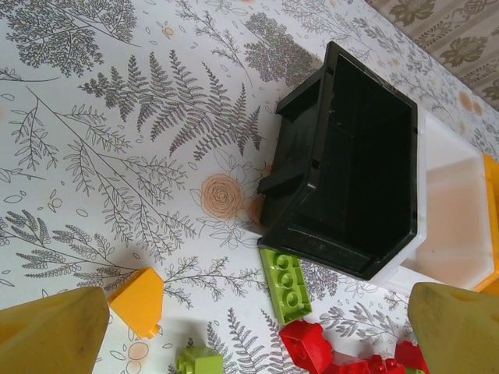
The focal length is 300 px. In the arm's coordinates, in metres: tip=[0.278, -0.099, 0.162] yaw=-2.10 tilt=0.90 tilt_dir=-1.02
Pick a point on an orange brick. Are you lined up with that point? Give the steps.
Orange brick: at (139, 300)
Spot straight below the gripper: (161, 293)
Error right in the image ~ -0.013 m
Error up in the image ~ -0.004 m
Image right, in the arm's axes = (cos(yaw), sin(yaw)) = (cos(-2.10), sin(-2.10)) = (-0.505, -0.863)
Image up, in the arm's axes = (-sin(yaw), cos(yaw)) = (0.863, -0.505)
Move = error right * image right + error up * image up = -0.013 * (-0.505, -0.863) + (-0.004) * (0.863, -0.505) = (0.003, 0.013) m
Goal = tip + move = (0.278, -0.099) + (0.003, 0.013) = (0.281, -0.086) m
Distance to move = sqrt(0.003**2 + 0.013**2) = 0.013 m
Lined up (within 0.02 m)? 0.013 < 0.02, so yes
